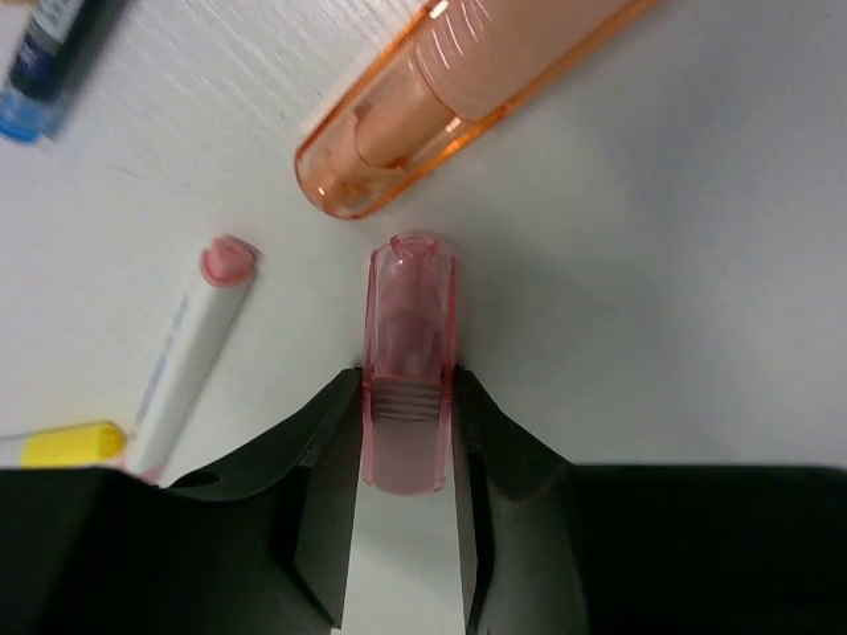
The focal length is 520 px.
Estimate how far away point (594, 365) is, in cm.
14.3
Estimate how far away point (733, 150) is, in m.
0.109
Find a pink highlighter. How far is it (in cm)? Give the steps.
Pixel: (410, 320)
Edge pixels: (364, 363), (453, 365)
Size in pixels = √((453 - 364)² + (365 - 363)²) = 89 px
Actual size ≈ 2.3 cm
Distance = focal length · actual size / size in pixels = 520 · 2.3 / 89 = 13.4 cm
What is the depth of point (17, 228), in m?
0.131
